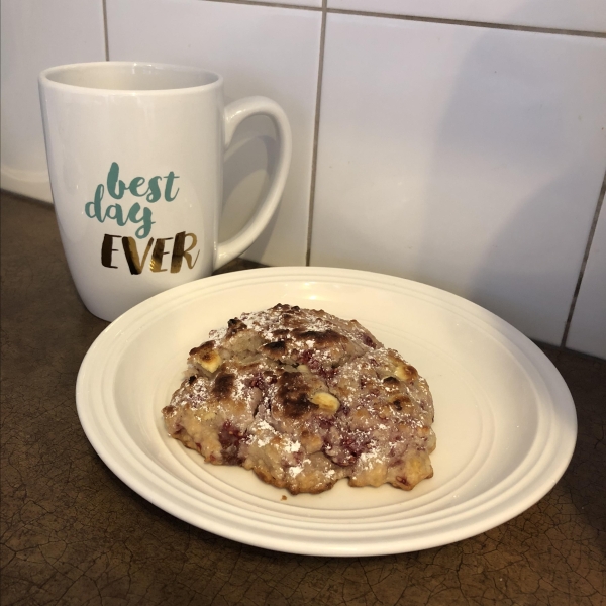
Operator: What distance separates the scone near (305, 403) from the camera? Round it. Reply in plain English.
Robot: The z-distance from the camera to the scone near (305, 403) is 0.38 metres.
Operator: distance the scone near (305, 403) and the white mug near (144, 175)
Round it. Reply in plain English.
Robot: The estimated distance from the white mug near (144, 175) to the scone near (305, 403) is 0.14 metres.
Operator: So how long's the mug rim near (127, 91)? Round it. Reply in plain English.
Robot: In the real world, the longest dimension of the mug rim near (127, 91) is about 0.09 metres.
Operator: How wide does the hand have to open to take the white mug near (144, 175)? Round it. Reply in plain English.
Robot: Measured across, the white mug near (144, 175) comes to 0.11 metres.
